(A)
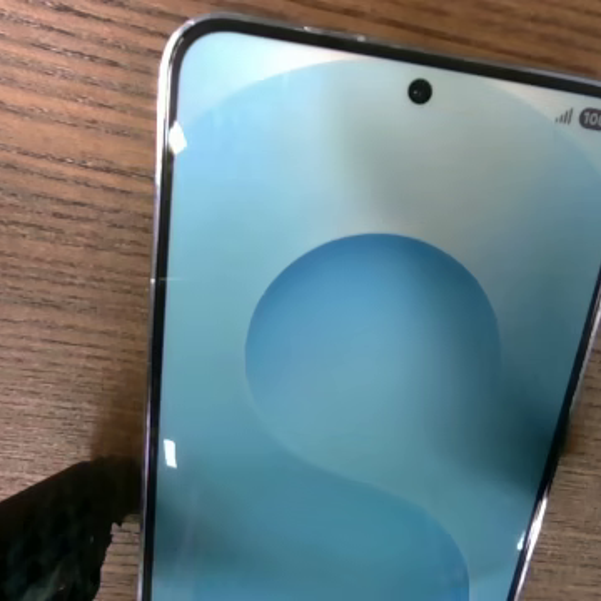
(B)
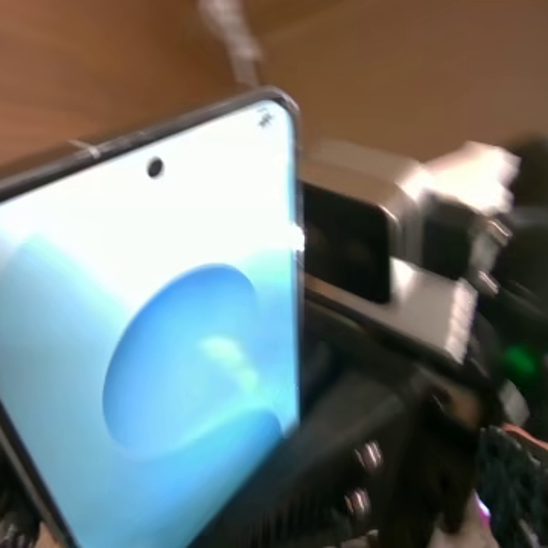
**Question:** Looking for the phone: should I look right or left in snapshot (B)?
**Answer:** Left

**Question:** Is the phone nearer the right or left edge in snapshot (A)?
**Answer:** Right

